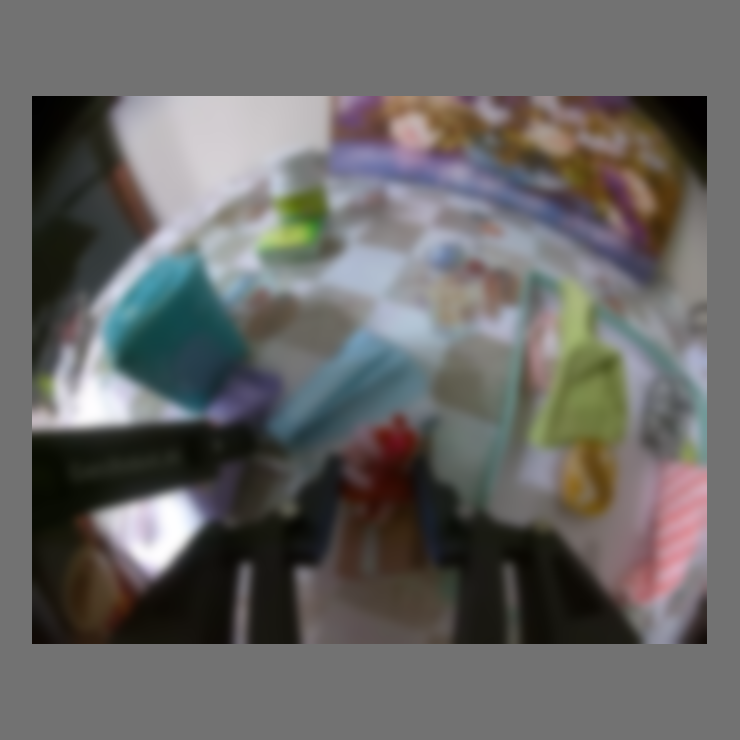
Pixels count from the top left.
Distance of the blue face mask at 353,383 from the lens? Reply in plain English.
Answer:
Approximately 14.3 centimetres.
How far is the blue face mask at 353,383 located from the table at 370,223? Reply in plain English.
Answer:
Roughly 21.5 centimetres.
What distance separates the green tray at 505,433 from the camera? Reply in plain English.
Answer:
I'd estimate 12.0 centimetres.
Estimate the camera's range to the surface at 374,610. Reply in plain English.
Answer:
Approximately 10.7 centimetres.
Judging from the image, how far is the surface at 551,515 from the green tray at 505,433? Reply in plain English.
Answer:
Just about 6.9 centimetres.
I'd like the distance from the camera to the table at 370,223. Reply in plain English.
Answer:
Roughly 24.8 centimetres from the viewpoint.
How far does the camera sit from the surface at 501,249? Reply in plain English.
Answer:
Roughly 22.0 centimetres.
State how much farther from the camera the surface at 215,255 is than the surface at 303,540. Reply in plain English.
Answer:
Just about 18.0 centimetres.
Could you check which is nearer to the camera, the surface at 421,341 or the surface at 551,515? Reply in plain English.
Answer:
The surface at 551,515 is closest.
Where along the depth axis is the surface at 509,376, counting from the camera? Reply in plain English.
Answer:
The surface at 509,376 sits about 15.7 centimetres away.
